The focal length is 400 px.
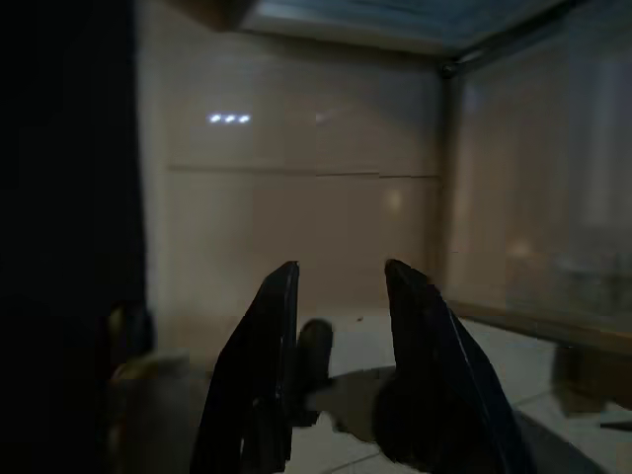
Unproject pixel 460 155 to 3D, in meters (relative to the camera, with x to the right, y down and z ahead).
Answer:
(0.310, -0.175, 0.886)

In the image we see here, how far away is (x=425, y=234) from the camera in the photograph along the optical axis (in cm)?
90.7

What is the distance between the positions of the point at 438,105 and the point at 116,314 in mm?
772

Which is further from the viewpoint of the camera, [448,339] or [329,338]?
[329,338]

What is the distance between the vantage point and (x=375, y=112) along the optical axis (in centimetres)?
84.8

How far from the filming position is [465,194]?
2.866 feet

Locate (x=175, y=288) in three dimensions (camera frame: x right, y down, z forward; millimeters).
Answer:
(-242, 91, 662)

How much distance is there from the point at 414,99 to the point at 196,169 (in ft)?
1.640

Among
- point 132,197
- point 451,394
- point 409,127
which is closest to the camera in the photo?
point 451,394

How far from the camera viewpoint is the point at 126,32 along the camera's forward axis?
2.010ft

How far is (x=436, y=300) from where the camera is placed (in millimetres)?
86

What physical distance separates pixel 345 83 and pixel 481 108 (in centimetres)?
29.0

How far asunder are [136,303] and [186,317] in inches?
3.31

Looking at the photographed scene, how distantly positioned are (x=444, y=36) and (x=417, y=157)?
9.64 inches

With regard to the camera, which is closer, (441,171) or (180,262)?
(180,262)

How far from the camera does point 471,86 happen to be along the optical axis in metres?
0.849

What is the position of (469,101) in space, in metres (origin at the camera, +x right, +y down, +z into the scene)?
(0.321, -0.287, 0.862)

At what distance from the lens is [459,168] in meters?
0.889

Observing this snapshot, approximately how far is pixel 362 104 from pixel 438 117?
0.192 metres

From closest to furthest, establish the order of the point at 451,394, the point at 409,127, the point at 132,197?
the point at 451,394, the point at 132,197, the point at 409,127

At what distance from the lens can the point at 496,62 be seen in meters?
0.780

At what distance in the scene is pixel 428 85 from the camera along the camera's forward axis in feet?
2.918
